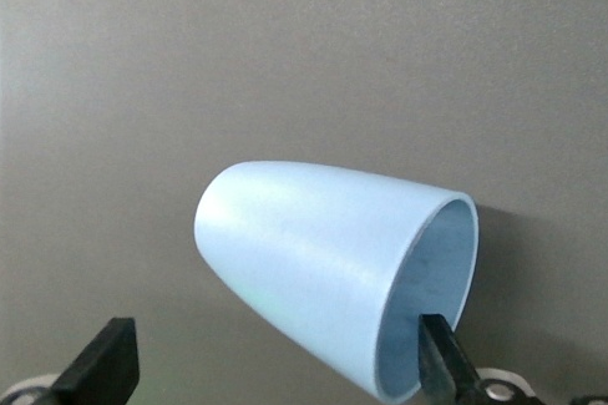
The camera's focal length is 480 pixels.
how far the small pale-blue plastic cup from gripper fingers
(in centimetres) 4.5
